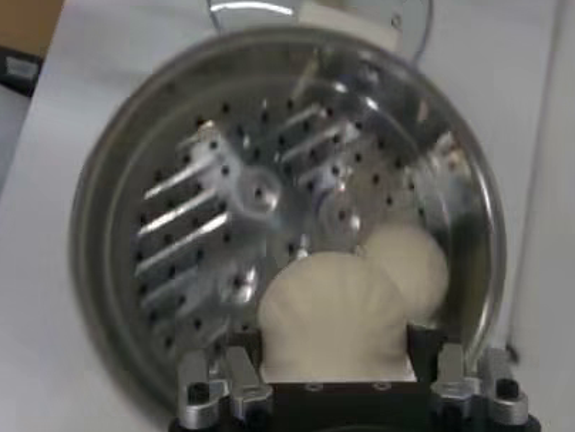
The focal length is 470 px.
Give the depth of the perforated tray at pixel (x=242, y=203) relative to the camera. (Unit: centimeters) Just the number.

38.2

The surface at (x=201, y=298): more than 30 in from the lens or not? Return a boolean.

false

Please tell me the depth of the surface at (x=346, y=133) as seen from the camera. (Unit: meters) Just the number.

0.396

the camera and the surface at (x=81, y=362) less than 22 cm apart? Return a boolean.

false

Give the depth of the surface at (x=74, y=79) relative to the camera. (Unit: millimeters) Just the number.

527

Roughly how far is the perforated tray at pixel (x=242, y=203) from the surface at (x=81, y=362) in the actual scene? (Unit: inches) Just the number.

10.1

